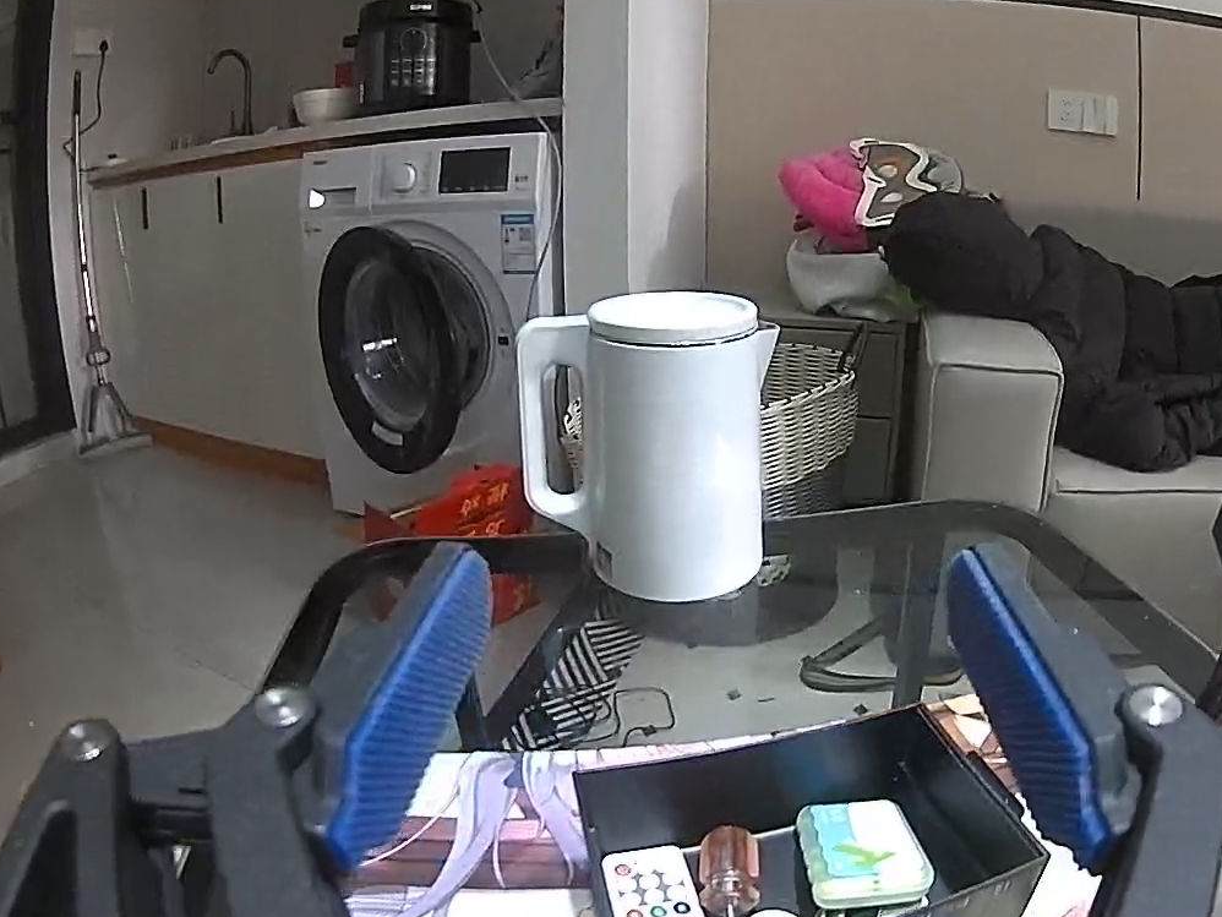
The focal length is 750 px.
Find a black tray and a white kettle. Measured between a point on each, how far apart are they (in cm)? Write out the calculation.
Black tray: pixel (983, 776), depth ≈ 28.5 cm
White kettle: pixel (659, 446), depth ≈ 55.2 cm
Offset in the image plane ≈ 20.4 cm
Depth offset = 55.2 − 28.5 = 26.7 cm
Total distance = √(offset in the image plane² + depth offset²) = √(20.4² + 26.7²) = 33.6 cm
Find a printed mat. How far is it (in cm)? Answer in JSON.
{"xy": [469, 911], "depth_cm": 27.1}
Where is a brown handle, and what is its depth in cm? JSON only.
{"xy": [724, 862], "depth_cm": 29.2}
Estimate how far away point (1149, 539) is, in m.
0.957
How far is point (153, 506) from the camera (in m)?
1.546
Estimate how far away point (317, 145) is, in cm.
147.8
